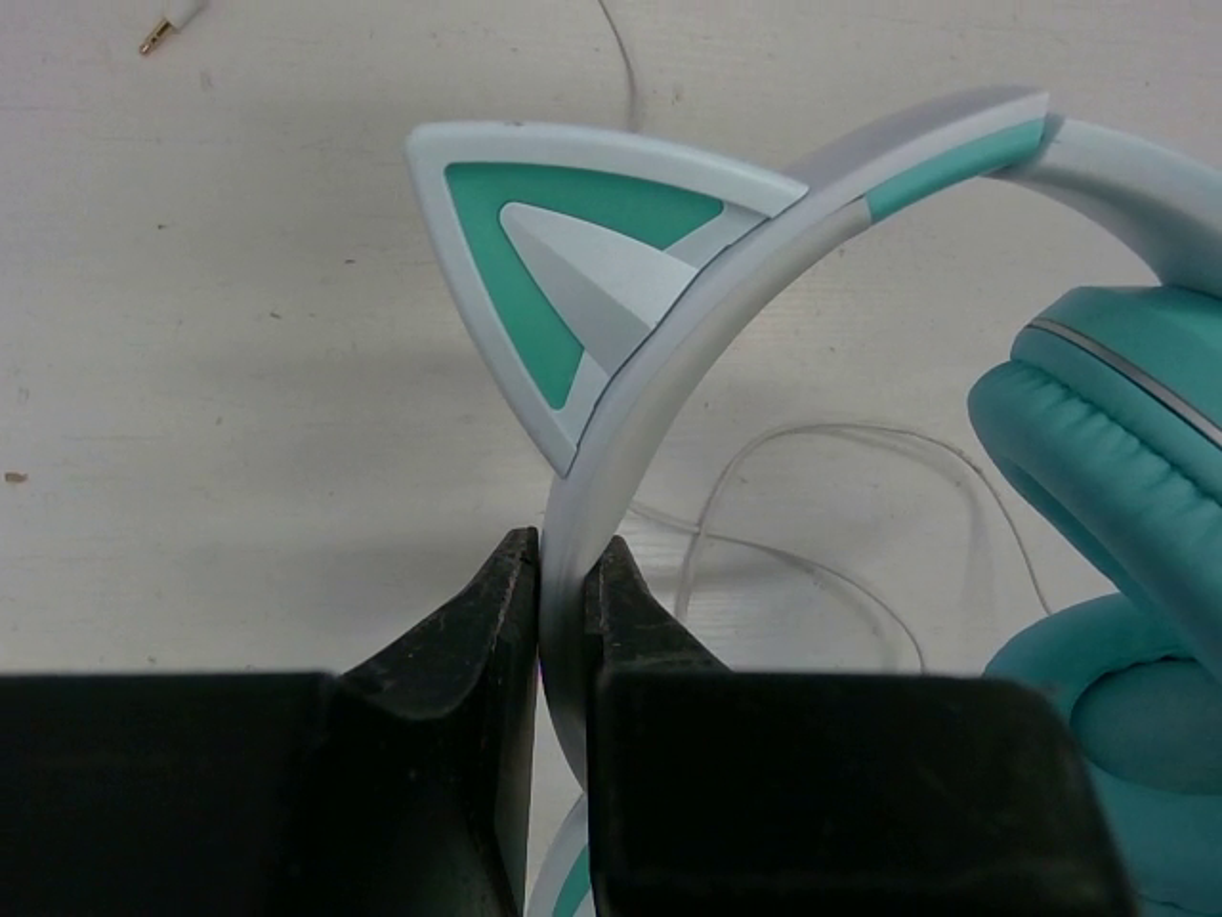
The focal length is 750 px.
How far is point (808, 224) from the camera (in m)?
0.100
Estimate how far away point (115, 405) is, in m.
0.263
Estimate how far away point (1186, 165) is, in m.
0.098
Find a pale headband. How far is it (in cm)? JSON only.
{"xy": [659, 352], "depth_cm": 10.7}
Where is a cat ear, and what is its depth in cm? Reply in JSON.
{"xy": [575, 251], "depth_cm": 10.5}
